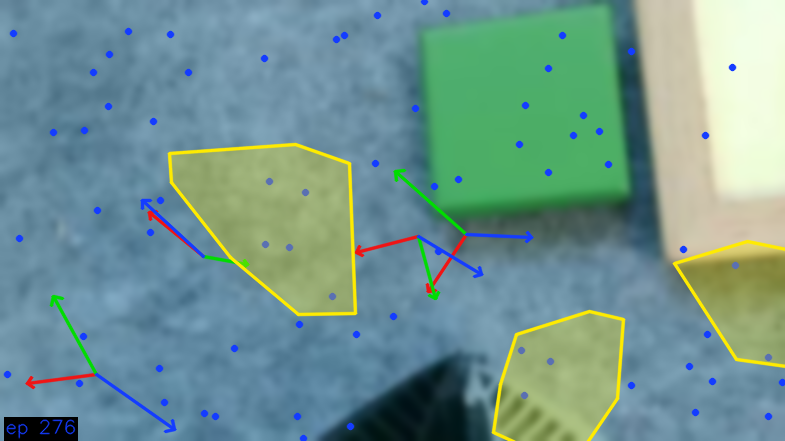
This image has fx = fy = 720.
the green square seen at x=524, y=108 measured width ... 3 cm
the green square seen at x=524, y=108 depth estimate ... 12 cm
